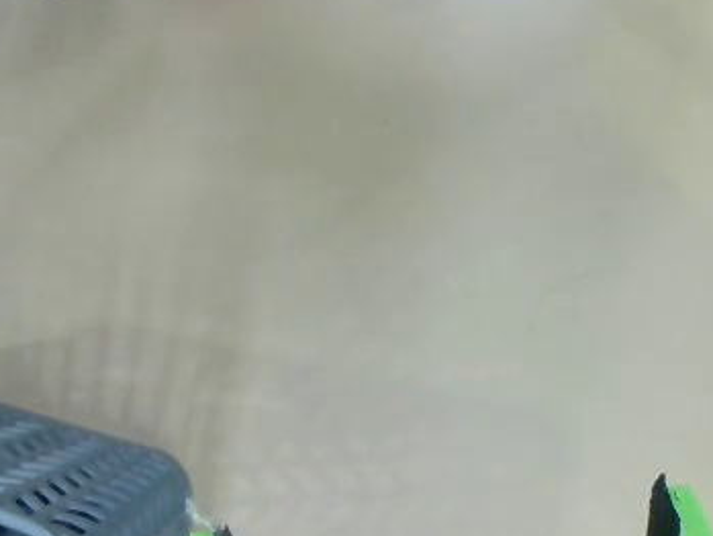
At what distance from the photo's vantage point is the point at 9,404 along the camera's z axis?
13.02 inches

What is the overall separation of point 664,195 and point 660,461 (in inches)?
4.52

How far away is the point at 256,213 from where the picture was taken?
31.4cm

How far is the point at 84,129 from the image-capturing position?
0.325m

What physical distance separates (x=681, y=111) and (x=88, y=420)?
297 millimetres

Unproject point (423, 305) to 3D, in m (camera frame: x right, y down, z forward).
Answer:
(0.028, 0.015, 0.305)

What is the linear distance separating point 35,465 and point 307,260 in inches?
5.40

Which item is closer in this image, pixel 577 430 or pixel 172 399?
pixel 577 430

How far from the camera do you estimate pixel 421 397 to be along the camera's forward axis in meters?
0.305

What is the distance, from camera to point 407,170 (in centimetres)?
30.6

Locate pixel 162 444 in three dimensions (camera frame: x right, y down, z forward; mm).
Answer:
(-89, 77, 320)

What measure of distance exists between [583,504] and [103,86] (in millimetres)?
284

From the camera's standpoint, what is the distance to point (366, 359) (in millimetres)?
308

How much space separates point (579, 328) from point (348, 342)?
0.317 ft

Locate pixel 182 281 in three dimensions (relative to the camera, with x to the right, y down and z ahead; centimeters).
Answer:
(-7.6, 0.5, 31.8)

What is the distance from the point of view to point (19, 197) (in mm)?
329

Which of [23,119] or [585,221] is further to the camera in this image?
[23,119]

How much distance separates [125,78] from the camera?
0.322 metres

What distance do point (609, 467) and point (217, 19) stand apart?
261 millimetres

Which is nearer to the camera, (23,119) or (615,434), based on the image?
(615,434)

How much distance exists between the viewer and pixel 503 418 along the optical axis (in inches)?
11.84
